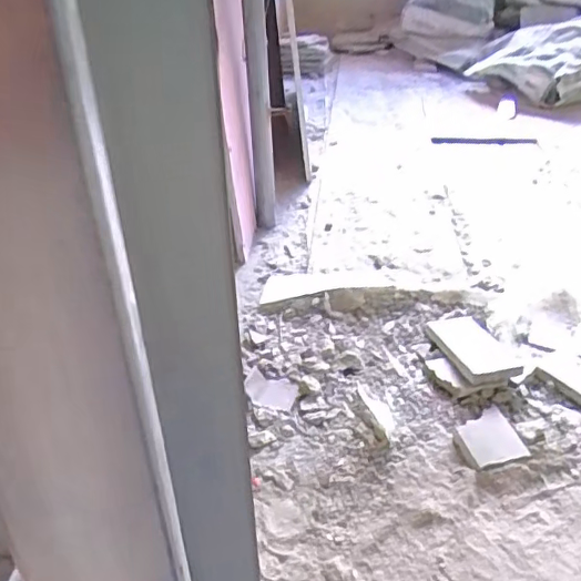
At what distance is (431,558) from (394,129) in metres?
1.337

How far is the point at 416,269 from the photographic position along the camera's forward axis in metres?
1.146

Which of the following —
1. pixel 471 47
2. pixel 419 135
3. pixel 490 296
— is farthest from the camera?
pixel 471 47

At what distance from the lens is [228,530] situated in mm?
218

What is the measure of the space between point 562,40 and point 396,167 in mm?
838

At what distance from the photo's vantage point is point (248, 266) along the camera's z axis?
47.16 inches

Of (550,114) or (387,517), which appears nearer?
(387,517)

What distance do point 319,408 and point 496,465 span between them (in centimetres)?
23.9

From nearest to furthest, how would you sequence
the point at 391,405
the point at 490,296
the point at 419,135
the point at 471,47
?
the point at 391,405 → the point at 490,296 → the point at 419,135 → the point at 471,47

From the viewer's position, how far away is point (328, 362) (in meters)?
0.939

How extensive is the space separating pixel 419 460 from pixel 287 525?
0.186 meters

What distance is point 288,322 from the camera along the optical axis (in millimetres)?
1040

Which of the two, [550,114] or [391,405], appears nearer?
[391,405]

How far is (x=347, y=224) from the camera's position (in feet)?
4.309

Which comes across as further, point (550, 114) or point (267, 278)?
point (550, 114)

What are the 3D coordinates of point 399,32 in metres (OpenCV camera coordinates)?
(0.416, -0.982, 2.373)

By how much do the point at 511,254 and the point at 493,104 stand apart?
35.77 inches

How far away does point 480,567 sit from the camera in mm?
676

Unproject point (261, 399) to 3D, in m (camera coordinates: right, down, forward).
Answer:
(-0.041, 0.154, 0.877)

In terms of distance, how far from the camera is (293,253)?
1.250 m

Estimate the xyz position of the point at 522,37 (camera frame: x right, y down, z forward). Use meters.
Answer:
(0.746, -0.814, 2.001)

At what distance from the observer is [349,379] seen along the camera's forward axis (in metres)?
0.908

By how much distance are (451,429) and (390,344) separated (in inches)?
7.67
